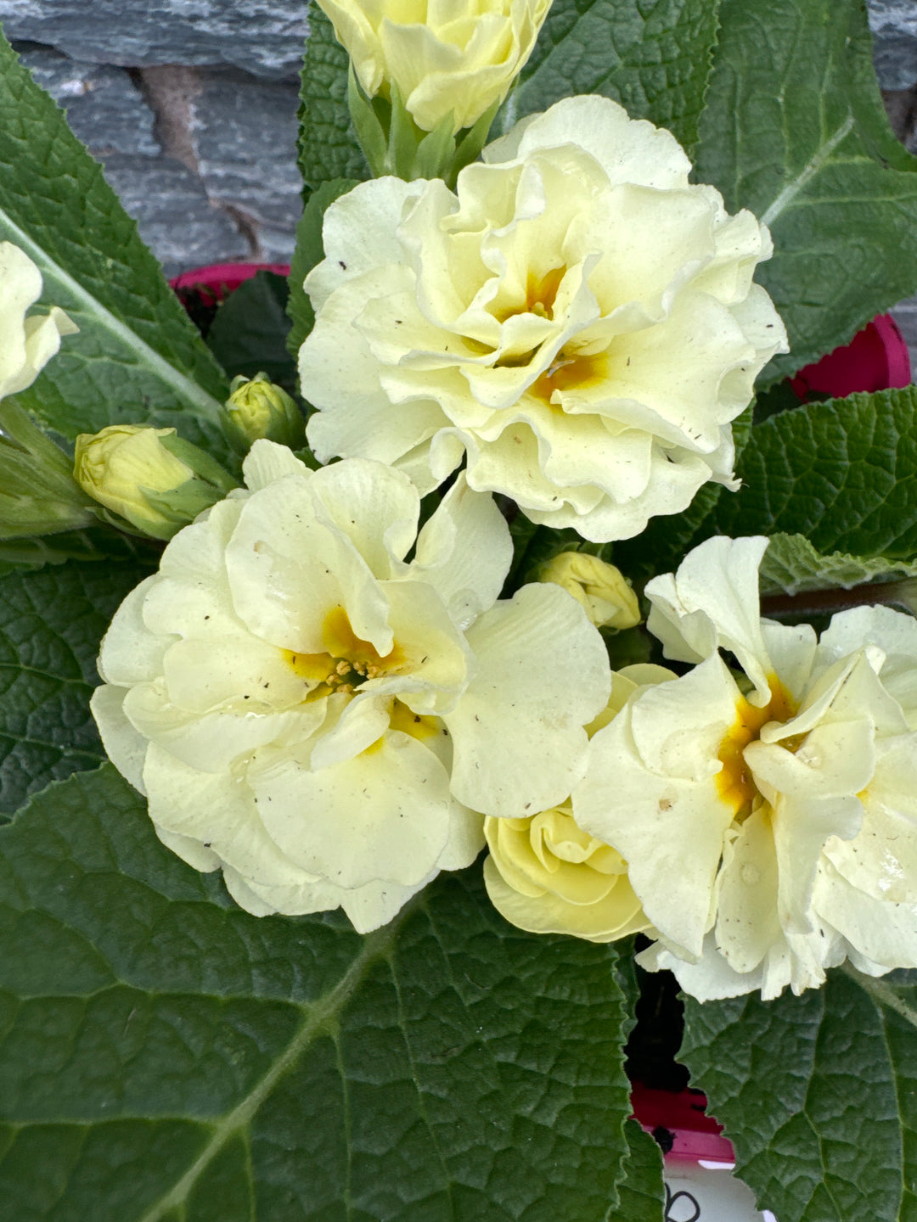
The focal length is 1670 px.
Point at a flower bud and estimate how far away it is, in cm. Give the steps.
Location: (559, 879)
Edges: (484, 833), (648, 930)
Span in the image = √((648 − 484)² + (930 − 833)²) = 191 px
True span ≈ 2.0 cm
Distance from the camera = focal length × true span ÷ span in the image = 1670 × 2.0 ÷ 191 = 17.5 cm
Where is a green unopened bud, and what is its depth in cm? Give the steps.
Location: (148, 477)
Edges: (74, 455), (222, 499)
Span in the image = √((222 − 74)² + (499 − 455)²) = 154 px
True span ≈ 1.6 cm
Distance from the camera = focal length × true span ÷ span in the image = 1670 × 1.6 ÷ 154 = 17.4 cm
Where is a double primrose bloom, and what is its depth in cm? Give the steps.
Location: (342, 686)
Edges: (93, 704), (606, 671)
Span in the image = √((606 − 93)² + (704 − 671)²) = 514 px
True span ≈ 4.9 cm
Distance from the camera = focal length × true span ÷ span in the image = 1670 × 4.9 ÷ 514 = 15.9 cm
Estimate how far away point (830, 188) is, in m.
0.25
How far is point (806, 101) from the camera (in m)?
0.24
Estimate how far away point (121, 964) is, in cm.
18.0
